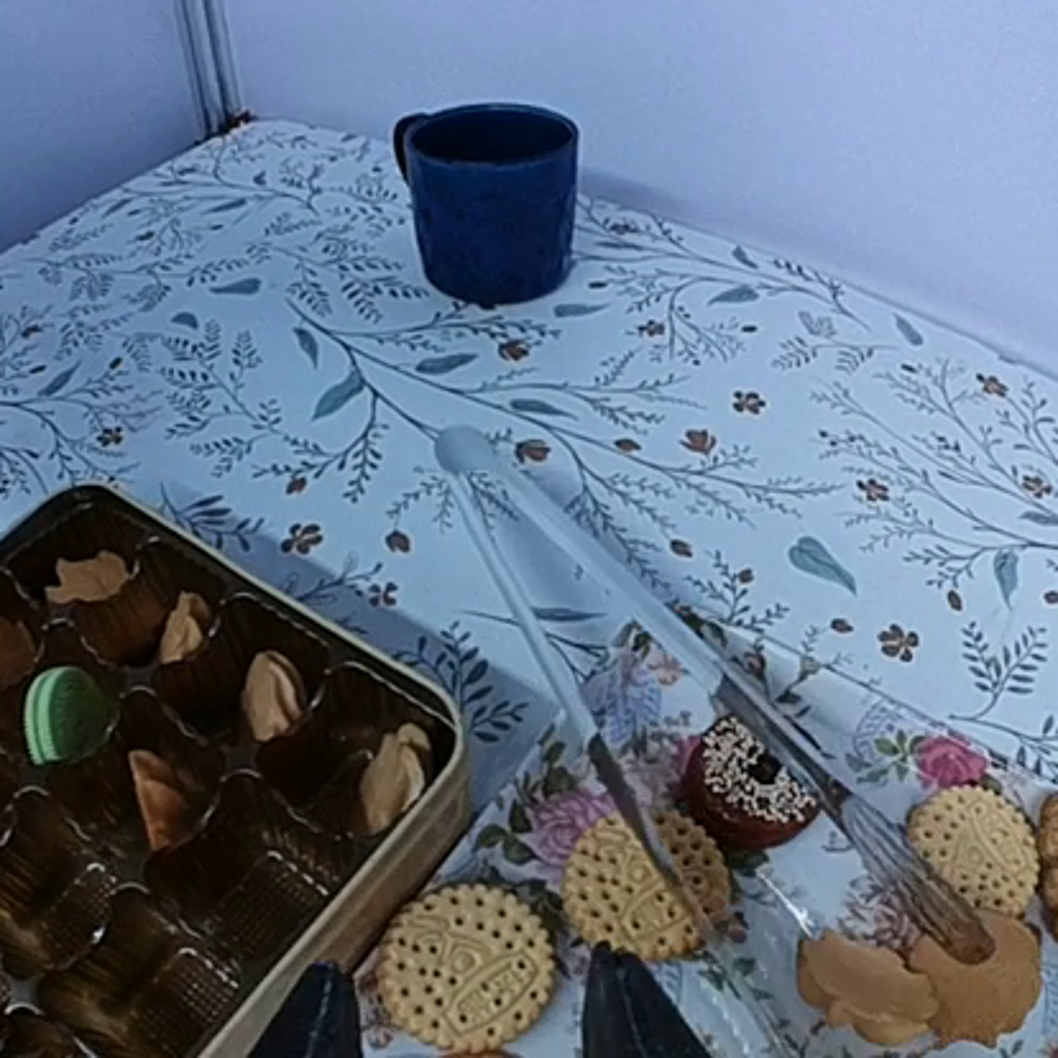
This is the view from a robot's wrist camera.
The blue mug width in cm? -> Something like 8.2cm.
